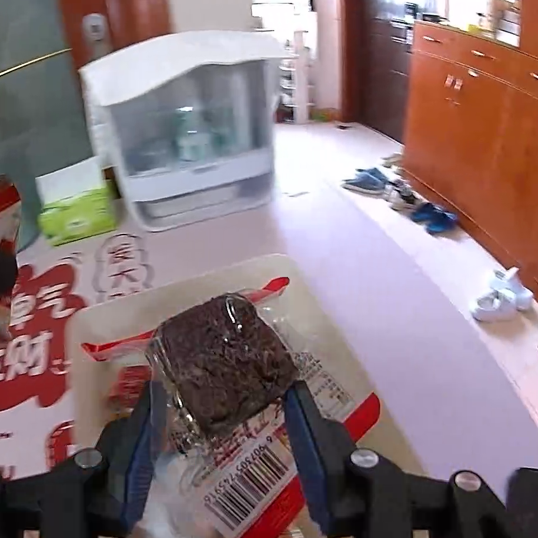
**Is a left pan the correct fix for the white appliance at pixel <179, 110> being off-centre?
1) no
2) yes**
2

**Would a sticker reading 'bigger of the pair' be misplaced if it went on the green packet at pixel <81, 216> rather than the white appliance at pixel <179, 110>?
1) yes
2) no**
1

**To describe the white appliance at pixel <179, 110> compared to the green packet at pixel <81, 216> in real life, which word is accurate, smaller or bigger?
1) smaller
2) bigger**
2

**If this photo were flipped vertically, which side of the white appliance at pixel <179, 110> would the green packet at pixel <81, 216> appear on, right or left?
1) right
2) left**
2

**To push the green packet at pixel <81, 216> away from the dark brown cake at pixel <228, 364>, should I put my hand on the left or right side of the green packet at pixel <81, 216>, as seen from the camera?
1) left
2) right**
2

